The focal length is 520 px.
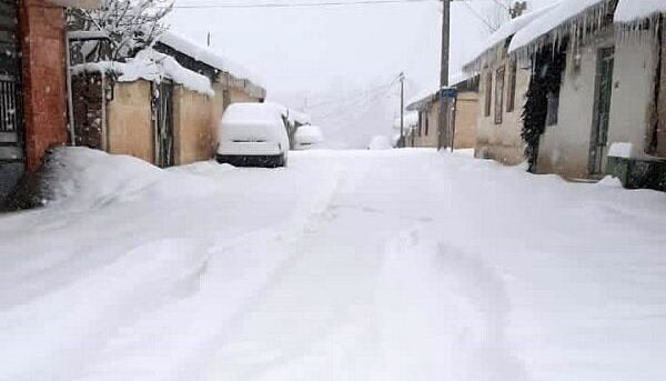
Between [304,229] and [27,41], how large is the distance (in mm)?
4668

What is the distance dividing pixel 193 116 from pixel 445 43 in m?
11.1

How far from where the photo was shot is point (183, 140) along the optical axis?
11633mm

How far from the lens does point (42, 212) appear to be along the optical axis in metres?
5.95

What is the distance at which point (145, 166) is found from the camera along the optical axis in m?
7.63

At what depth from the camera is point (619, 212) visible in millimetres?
5492

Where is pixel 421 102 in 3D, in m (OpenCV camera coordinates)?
(5.05, -5.02, 29.80)

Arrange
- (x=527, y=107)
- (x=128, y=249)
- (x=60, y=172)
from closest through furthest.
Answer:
(x=128, y=249), (x=60, y=172), (x=527, y=107)

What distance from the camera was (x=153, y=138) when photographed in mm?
10227

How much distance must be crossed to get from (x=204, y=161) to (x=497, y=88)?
8.41 m

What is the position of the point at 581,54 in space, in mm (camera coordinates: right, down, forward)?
(4418, -2411, 9273)

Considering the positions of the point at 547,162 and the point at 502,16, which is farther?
the point at 502,16

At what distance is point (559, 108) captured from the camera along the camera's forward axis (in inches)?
399

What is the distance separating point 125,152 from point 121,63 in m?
1.50

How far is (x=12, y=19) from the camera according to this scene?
6.82 meters

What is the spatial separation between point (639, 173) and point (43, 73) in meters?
8.02

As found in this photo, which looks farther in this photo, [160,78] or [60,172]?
[160,78]

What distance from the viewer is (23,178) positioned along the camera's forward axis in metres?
6.77

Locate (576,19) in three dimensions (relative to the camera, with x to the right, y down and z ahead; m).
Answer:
(3.58, -2.51, 7.66)

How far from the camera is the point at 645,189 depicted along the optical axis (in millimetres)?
6410

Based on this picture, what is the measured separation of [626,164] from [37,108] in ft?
25.7

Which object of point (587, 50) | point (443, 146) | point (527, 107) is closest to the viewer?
point (587, 50)

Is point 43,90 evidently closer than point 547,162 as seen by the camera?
Yes
